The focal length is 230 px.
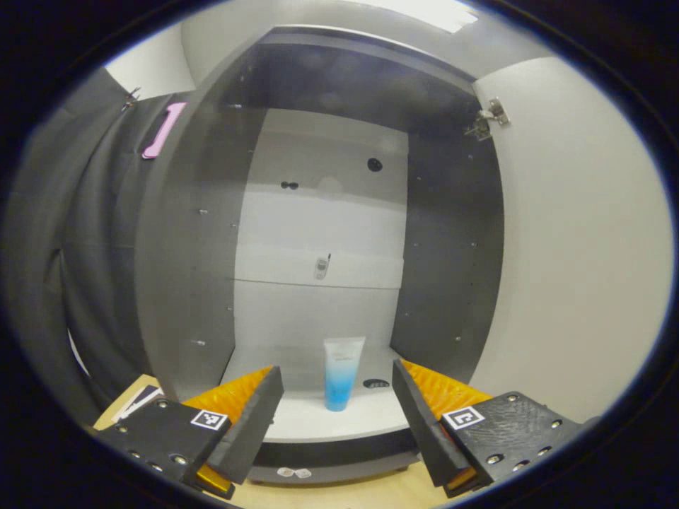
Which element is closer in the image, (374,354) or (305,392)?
(305,392)

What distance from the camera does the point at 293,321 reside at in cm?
46.2

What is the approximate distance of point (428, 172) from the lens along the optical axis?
43.5 cm

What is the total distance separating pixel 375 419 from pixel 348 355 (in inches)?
5.40

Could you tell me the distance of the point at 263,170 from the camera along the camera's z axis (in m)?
0.44

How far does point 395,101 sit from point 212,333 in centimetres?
56.3

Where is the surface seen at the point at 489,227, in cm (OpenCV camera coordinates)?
(21.6, -4.4, 27.3)

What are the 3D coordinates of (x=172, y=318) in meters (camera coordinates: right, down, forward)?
(-0.145, 0.062, 0.150)

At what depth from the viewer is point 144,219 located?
11.1 centimetres

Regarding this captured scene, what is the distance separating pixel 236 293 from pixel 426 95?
1.892ft

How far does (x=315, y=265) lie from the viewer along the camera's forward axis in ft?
1.56

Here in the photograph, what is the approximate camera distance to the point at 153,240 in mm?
121

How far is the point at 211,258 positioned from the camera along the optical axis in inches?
10.34

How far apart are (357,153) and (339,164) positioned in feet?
0.20

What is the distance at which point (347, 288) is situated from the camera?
1.628 ft

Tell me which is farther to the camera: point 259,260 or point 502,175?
point 259,260

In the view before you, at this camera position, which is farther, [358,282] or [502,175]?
[358,282]

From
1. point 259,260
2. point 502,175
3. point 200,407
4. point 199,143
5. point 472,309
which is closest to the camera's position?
point 200,407

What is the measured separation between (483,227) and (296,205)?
361 mm

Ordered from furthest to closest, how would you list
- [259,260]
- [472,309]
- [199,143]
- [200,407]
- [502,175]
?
[259,260] > [472,309] > [502,175] > [199,143] > [200,407]

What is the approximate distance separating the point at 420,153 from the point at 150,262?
550mm

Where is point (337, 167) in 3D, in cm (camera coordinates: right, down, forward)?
(-0.3, -22.9, 48.7)

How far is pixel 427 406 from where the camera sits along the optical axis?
0.08 metres
